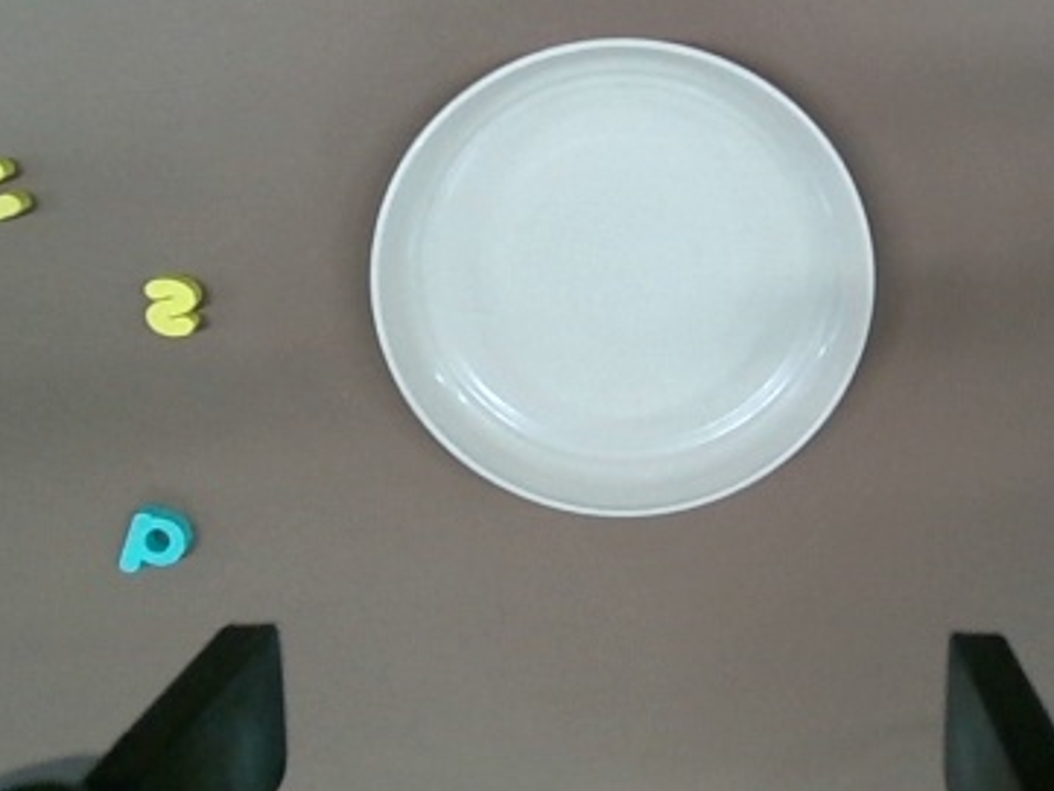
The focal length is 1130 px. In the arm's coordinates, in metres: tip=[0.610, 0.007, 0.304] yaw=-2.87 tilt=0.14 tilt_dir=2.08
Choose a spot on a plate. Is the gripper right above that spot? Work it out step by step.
Plate: at (623, 249)
Spot straight below the gripper: (638, 205)
Error right in the picture ≈ -0.007 m
Error up in the picture ≈ -0.019 m
Picture right, in the arm's axes = (cos(yaw), sin(yaw)) = (cos(-2.87), sin(-2.87)) = (-0.963, -0.268)
Picture up, in the arm's axes = (-sin(yaw), cos(yaw)) = (0.268, -0.963)
Move = error right × picture right + error up × picture up = -0.007 × (-0.963, -0.268) + (-0.019) × (0.268, -0.963) = (0.002, 0.020) m
New position = tip + move = (0.610, 0.007) + (0.002, 0.020) = (0.612, 0.027) m
Distance to move = √(0.002² + 0.020²) = 0.02010 m
Lined up (within 0.02 m)? 0.02010 ≥ 0.02, so no
